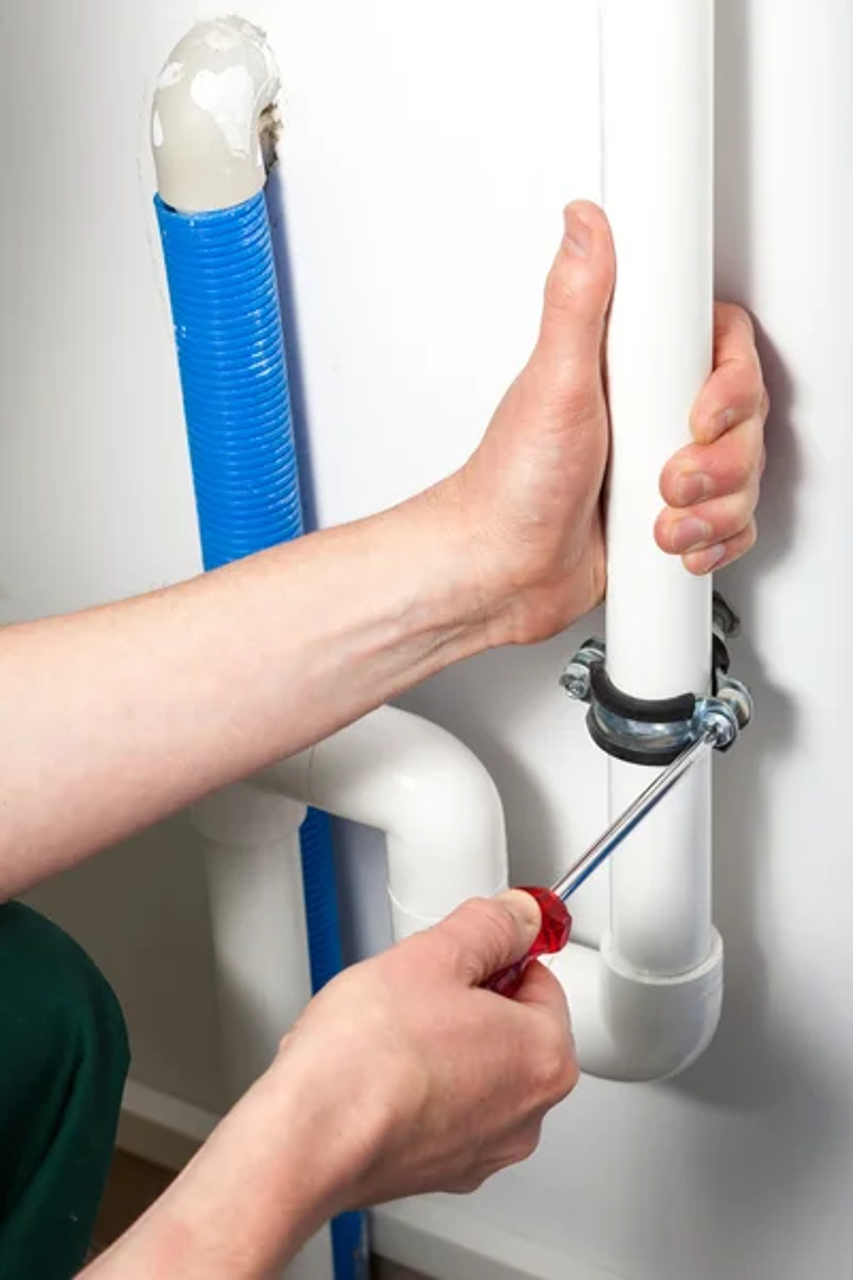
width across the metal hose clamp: 6.7 centimeters.
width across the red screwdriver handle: 2.5 centimeters.
